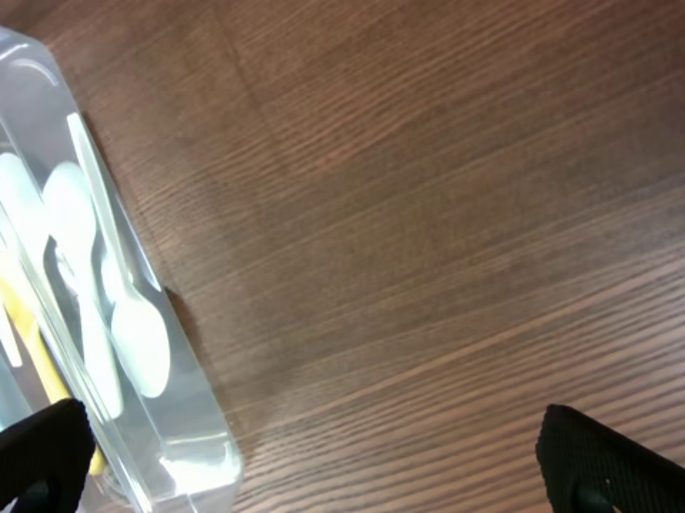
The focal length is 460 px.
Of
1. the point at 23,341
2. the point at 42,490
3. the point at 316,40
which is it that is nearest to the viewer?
the point at 42,490

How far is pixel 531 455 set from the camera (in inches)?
10.40

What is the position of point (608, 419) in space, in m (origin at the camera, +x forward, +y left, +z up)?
(0.254, -0.141, -0.087)

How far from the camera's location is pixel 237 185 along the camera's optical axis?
9.87 inches

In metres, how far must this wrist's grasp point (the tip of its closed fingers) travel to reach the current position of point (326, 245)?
0.163

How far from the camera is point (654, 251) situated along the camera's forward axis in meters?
0.234

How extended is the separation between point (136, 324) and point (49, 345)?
0.065 meters

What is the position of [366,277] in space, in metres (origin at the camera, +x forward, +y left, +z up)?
(0.253, -0.012, -0.011)

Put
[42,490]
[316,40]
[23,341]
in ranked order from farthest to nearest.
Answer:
[23,341], [316,40], [42,490]

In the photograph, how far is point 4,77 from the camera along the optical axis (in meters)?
0.252

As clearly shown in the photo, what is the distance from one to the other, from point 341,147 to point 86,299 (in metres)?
0.180

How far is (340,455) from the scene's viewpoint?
27.9cm

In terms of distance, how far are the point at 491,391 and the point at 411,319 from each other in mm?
59

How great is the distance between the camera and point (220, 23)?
233 millimetres

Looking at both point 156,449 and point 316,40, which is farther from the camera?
point 156,449

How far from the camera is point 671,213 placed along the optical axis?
0.229 metres

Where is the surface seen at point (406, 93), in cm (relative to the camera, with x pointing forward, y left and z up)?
(23.1, -3.1, 8.1)

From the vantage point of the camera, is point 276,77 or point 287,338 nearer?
point 276,77

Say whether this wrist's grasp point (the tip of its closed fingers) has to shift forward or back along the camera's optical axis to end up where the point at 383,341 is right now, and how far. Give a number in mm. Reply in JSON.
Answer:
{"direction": "forward", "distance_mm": 166}

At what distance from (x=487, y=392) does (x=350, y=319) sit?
85mm

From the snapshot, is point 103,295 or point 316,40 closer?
point 316,40

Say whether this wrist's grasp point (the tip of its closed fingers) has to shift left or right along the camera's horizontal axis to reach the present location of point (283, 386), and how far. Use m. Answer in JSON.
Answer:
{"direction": "left", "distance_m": 0.029}

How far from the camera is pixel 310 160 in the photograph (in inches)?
9.57

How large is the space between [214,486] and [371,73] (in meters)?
0.268

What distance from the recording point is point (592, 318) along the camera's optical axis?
0.244 m

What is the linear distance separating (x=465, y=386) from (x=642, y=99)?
16.6 centimetres

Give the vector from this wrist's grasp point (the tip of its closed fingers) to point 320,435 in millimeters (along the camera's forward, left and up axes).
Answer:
(183, 8, -73)
